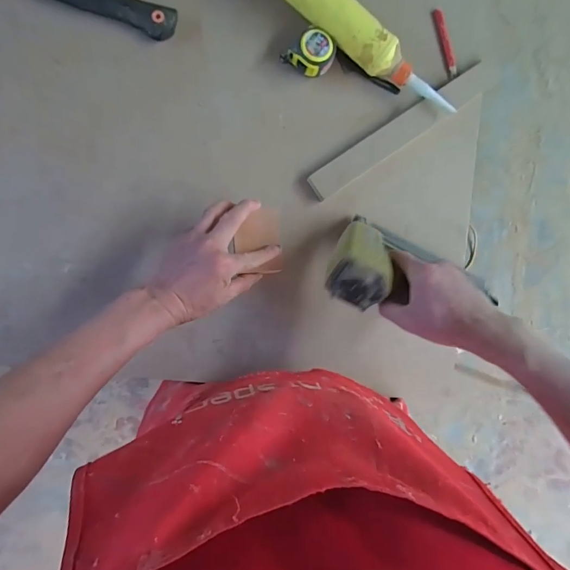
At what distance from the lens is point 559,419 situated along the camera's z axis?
0.339m

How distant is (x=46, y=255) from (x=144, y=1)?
347mm

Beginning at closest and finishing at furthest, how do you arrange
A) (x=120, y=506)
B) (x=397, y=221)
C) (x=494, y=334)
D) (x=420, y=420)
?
(x=120, y=506) < (x=494, y=334) < (x=397, y=221) < (x=420, y=420)

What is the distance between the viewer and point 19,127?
0.469 metres

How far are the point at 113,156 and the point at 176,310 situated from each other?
0.237 m

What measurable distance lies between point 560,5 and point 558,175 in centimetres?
77.6

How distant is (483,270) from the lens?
1.445 m

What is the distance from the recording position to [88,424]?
1.204 m

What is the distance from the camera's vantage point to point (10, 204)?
474 mm

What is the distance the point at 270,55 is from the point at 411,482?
54.2 centimetres

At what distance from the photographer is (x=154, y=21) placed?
1.604 feet

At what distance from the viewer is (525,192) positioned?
1486mm

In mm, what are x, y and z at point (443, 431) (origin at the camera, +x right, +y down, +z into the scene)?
(595, 548, 1429)

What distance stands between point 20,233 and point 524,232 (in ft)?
5.254

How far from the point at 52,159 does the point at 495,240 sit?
1.456 meters

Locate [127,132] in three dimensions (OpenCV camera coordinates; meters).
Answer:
(-0.201, -0.195, 0.487)

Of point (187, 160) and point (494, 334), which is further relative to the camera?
point (187, 160)

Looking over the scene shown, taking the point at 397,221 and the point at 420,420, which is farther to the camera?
the point at 420,420

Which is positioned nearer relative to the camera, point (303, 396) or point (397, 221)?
point (303, 396)

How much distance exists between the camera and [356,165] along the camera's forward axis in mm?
540

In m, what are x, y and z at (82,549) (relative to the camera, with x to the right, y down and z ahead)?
(-0.102, 0.133, 0.191)

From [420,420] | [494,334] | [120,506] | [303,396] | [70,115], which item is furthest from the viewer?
[420,420]

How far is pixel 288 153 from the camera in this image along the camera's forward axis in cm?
53.1
